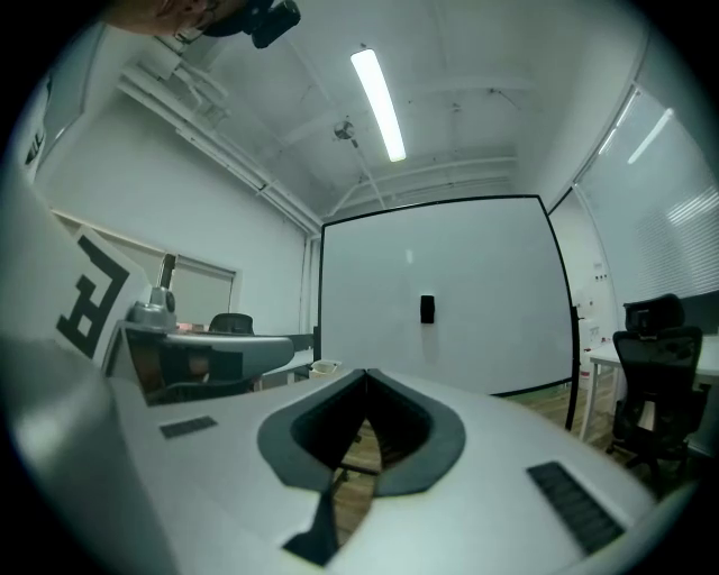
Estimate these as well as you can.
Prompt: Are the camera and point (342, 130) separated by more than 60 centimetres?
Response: yes

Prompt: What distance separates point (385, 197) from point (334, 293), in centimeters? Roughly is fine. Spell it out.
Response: two hundred seventy-two centimetres

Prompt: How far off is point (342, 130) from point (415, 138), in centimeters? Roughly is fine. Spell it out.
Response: one hundred thirty-five centimetres

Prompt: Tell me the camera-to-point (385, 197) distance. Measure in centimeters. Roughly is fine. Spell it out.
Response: two hundred eighty-nine centimetres

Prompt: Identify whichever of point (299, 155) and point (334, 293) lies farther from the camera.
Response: point (299, 155)

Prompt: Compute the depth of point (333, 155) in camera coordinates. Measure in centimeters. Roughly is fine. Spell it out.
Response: two hundred sixteen centimetres

